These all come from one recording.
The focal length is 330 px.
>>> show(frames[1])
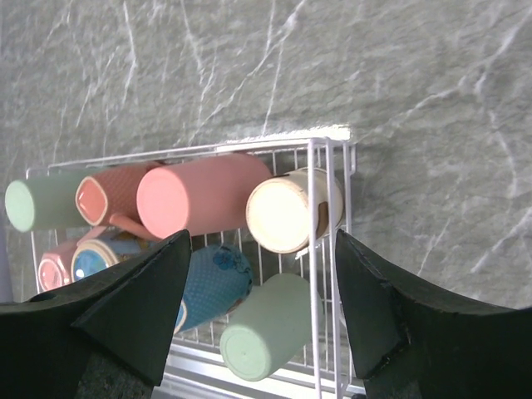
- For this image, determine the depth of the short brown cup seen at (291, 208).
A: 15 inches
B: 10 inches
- B: 10 inches
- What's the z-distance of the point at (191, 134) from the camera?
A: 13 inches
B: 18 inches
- B: 18 inches
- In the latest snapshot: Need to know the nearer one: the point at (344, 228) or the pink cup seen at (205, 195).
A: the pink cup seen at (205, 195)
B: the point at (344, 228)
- A: the pink cup seen at (205, 195)
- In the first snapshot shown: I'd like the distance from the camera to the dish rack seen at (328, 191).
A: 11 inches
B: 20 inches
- A: 11 inches
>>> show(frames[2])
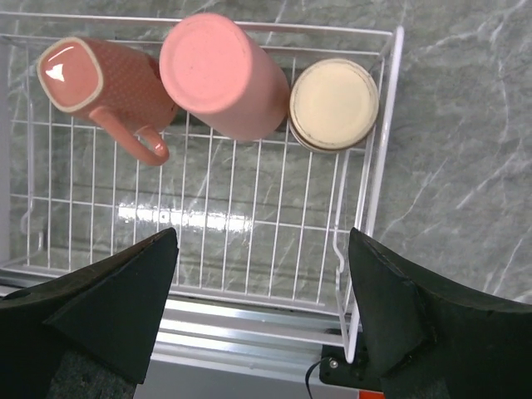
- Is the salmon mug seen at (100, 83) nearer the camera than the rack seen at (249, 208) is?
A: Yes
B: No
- A: Yes
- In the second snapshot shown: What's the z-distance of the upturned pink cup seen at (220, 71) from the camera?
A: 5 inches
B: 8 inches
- B: 8 inches
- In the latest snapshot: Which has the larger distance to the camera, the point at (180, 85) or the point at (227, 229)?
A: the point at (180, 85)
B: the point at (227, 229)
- B: the point at (227, 229)
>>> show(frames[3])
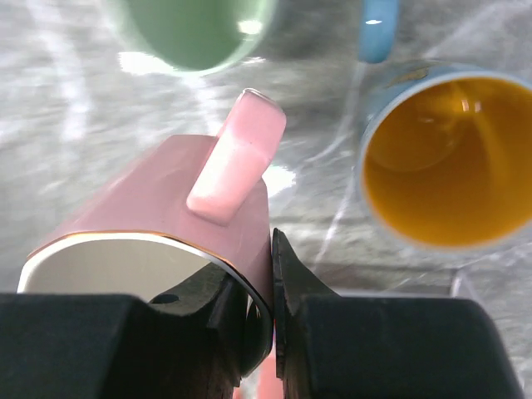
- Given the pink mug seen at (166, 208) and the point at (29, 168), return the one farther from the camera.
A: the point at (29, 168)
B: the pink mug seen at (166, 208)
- A: the point at (29, 168)
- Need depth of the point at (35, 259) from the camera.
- 4 inches
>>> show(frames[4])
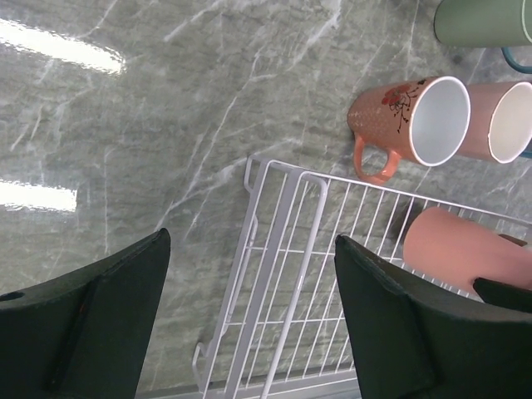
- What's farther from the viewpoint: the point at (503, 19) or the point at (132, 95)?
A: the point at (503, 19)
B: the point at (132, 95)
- A: the point at (503, 19)
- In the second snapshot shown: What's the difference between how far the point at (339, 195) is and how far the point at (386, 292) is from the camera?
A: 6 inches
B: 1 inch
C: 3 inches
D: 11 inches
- D: 11 inches
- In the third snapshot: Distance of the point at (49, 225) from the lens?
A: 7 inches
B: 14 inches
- B: 14 inches
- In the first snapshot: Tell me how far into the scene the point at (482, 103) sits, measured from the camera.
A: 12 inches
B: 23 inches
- A: 12 inches
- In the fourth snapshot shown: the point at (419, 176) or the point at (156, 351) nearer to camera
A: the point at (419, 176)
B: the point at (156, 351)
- B: the point at (156, 351)
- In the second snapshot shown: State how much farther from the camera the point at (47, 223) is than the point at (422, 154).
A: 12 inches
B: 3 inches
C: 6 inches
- B: 3 inches
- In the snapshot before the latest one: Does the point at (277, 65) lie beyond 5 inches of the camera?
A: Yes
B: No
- A: Yes
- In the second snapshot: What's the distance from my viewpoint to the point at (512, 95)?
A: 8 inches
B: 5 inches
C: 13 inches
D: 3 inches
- C: 13 inches
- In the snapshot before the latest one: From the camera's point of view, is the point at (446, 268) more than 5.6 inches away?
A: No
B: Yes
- B: Yes
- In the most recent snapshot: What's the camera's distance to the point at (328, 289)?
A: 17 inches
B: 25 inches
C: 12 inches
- A: 17 inches
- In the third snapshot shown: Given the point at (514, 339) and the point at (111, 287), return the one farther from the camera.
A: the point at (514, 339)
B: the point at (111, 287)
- A: the point at (514, 339)
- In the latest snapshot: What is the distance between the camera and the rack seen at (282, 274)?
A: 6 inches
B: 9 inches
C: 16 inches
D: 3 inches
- C: 16 inches
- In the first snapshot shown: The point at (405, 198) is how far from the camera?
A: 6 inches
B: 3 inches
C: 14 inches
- C: 14 inches
